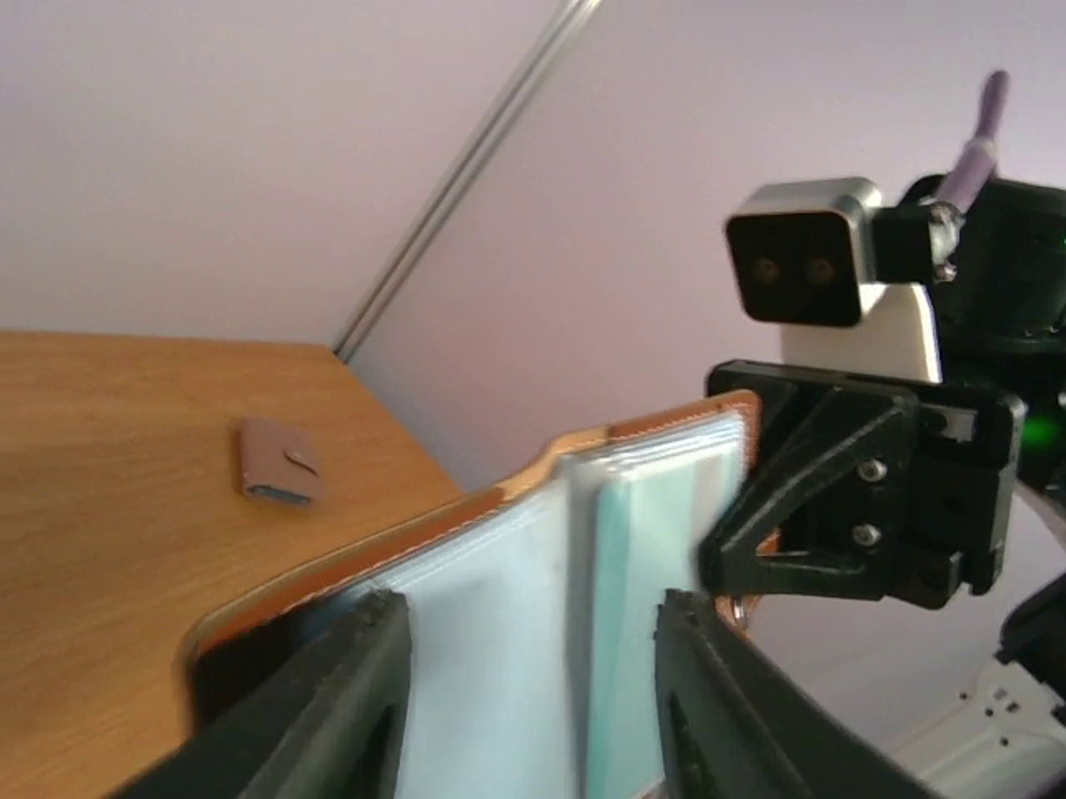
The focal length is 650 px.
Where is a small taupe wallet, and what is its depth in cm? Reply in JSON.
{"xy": [278, 461], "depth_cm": 65.0}
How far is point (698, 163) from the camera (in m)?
0.790
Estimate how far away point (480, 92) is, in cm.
83.9
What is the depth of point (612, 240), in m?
0.837
